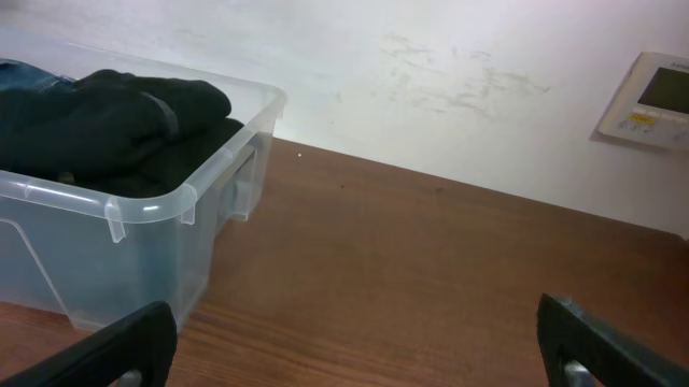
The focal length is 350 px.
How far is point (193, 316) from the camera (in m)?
0.29
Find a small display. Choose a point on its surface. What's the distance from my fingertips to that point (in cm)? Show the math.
Where the fingertips would meet: pixel (340, 320), depth ≈ 9.5 cm
Small display: pixel (651, 102), depth ≈ 50.7 cm
Ahead = object depth - fingertip depth = 50.7 - 9.5 = 41.2 cm
Right of the fingertips ≈ 45.5 cm
Down from the fingertips ≈ -16.6 cm
Total distance = √(ahead² + right² + down²) = √(41.2² + 45.5² + (-16.6)²) = 63.6 cm
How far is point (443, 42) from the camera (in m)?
0.53
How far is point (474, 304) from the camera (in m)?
0.36
